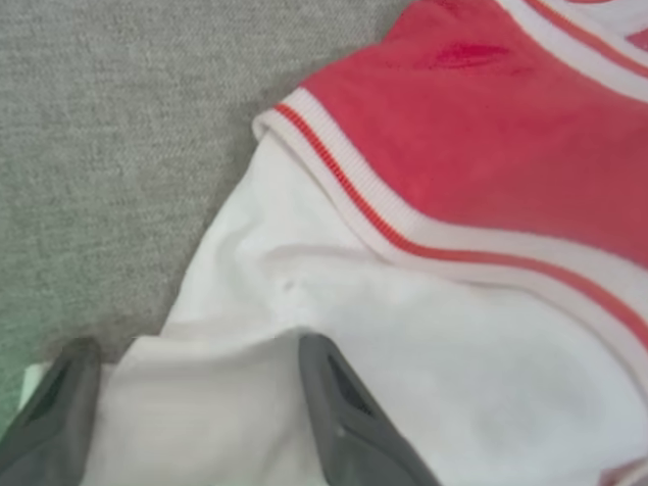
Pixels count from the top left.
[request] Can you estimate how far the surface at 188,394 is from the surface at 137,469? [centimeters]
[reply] around 1.9 cm
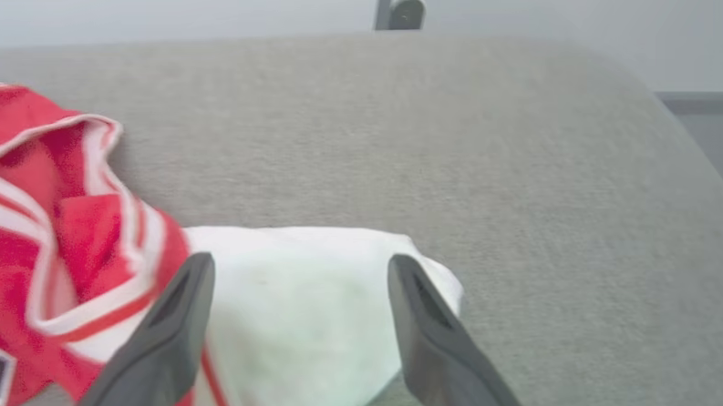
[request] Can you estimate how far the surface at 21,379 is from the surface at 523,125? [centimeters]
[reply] around 29.2 cm
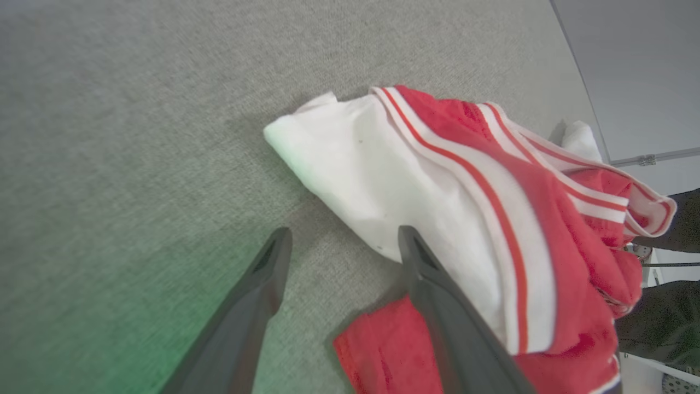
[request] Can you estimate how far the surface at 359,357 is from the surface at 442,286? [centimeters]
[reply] around 8.0 cm
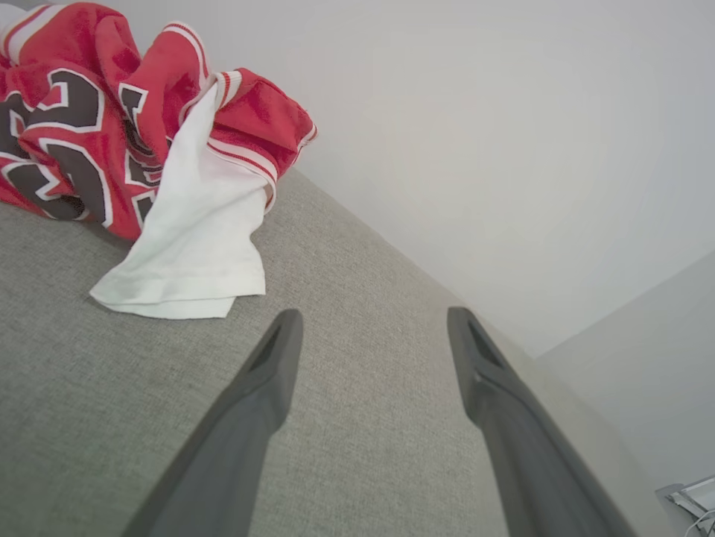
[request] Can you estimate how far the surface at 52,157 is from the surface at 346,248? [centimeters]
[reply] around 22.6 cm
